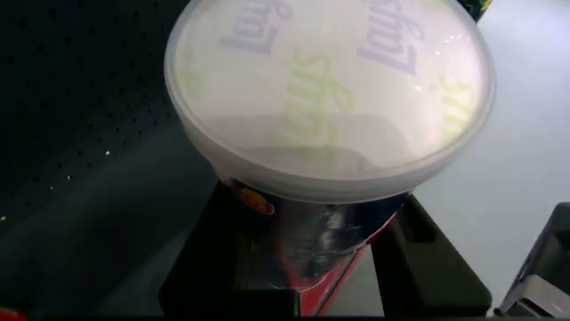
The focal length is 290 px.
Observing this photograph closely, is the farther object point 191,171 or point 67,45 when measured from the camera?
point 191,171

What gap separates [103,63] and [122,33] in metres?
0.040

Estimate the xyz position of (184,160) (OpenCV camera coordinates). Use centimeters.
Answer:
(-13.7, -1.0, 39.6)

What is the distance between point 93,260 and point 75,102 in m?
0.176

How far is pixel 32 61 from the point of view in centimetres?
27.3

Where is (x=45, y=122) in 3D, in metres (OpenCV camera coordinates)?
(-0.256, -0.049, 0.308)

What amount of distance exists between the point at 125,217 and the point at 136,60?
0.191m

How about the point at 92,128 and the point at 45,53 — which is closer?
the point at 45,53

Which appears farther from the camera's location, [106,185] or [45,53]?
[106,185]

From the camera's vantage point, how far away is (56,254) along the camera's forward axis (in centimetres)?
31.1

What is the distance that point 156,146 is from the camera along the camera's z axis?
411 millimetres

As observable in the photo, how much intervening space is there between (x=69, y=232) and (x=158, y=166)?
4.79 inches

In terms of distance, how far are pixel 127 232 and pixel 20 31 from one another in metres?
0.216

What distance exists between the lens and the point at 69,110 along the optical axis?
320mm

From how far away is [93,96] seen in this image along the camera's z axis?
1.095 ft

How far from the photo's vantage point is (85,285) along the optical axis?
29.3 cm

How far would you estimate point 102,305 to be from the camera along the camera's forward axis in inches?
11.13

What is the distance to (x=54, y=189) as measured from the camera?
0.348 meters

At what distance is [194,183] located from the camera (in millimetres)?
375

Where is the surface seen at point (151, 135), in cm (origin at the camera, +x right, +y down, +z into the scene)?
(-19.5, -4.7, 42.2)

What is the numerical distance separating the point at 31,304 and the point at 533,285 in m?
0.652
